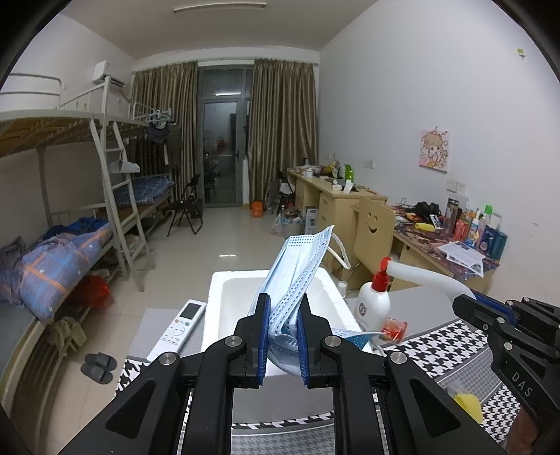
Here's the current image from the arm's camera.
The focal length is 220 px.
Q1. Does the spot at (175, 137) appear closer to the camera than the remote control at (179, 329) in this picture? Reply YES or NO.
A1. NO.

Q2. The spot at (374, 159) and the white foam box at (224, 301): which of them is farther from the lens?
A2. The spot at (374, 159), it's more distant.

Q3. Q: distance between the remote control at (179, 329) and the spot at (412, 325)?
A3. 0.52 meters

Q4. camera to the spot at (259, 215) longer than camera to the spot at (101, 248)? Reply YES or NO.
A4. YES.

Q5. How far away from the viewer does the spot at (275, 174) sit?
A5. Roughly 3.27 meters.

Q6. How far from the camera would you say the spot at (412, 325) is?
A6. About 0.42 meters.

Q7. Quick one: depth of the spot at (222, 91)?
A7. Somewhere near 2.97 meters.

